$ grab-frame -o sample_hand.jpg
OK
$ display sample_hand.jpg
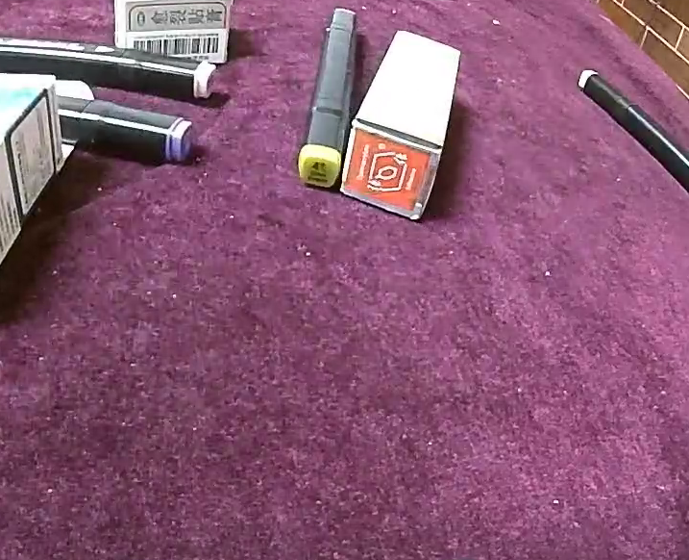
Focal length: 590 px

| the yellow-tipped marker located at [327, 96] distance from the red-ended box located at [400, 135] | 5.0 centimetres |
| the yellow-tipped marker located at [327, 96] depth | 21.4 centimetres |
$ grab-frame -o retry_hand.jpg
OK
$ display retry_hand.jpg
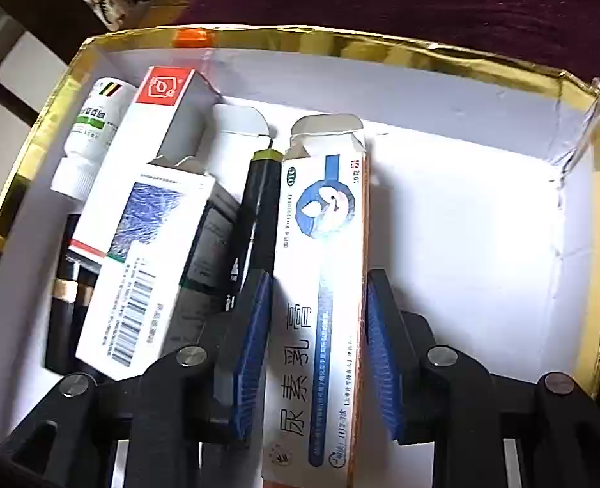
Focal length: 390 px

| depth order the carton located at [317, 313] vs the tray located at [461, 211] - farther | The tray |
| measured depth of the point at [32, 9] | 48.6 centimetres |
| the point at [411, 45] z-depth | 11.5 centimetres |
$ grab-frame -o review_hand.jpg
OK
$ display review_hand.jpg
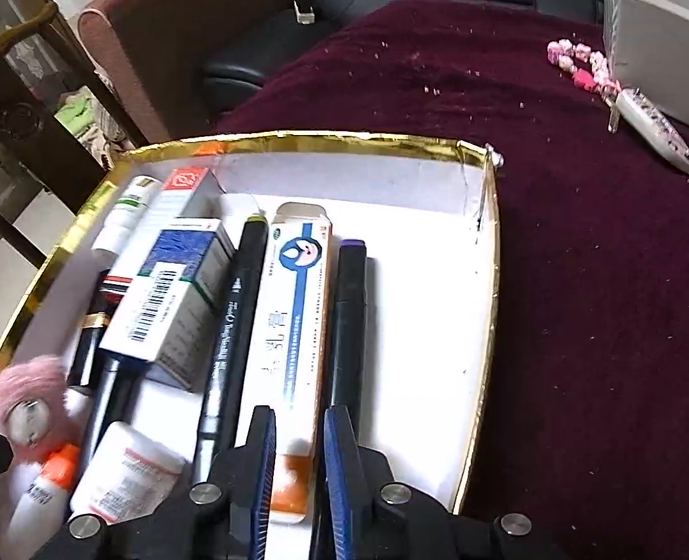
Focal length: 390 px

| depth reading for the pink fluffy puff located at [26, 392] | 12.9 centimetres |
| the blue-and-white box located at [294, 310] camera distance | 16.2 centimetres |
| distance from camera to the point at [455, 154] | 18.2 centimetres |
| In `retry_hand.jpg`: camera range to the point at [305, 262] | 11.8 centimetres |
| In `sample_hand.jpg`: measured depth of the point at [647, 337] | 18.3 centimetres |
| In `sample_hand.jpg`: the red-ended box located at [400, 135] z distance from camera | 17.6 centimetres |
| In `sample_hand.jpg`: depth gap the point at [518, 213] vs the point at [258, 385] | 7.5 centimetres |
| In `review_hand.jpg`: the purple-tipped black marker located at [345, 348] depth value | 15.3 centimetres |
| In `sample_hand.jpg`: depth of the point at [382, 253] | 17.7 centimetres |
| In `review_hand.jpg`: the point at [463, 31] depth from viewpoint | 36.0 centimetres |
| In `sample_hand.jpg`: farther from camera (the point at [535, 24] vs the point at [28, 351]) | The point at [535, 24] |
